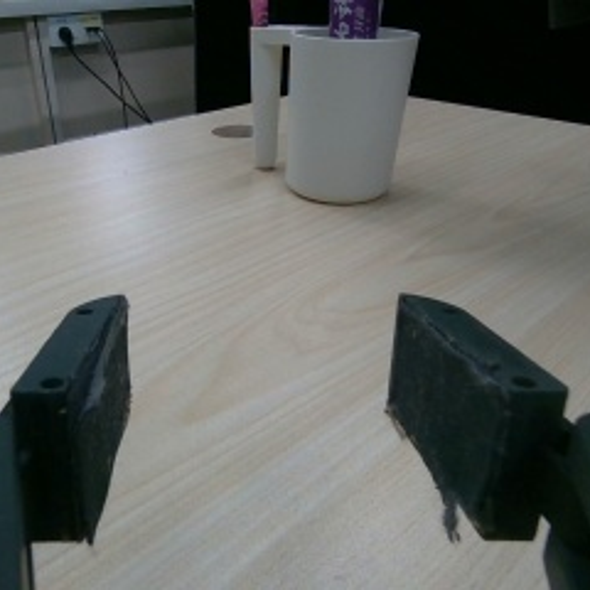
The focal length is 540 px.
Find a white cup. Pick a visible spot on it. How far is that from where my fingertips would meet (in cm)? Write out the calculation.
Where the fingertips would meet: at (264, 330), depth ≈ 11.4 cm
White cup: at (350, 72), depth ≈ 29.6 cm
Forward = object depth − fingertip depth = 29.6 − 11.4 = 18.2 cm
Right of the fingertips ≈ 6.3 cm
Down from the fingertips ≈ -13.2 cm
Total distance = √(forward² + right² + down²) = √(18.2² + 6.3² + (-13.2)²) = 23.3 cm
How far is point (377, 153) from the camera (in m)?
0.324
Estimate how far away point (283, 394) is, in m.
0.192
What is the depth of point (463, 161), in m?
0.420
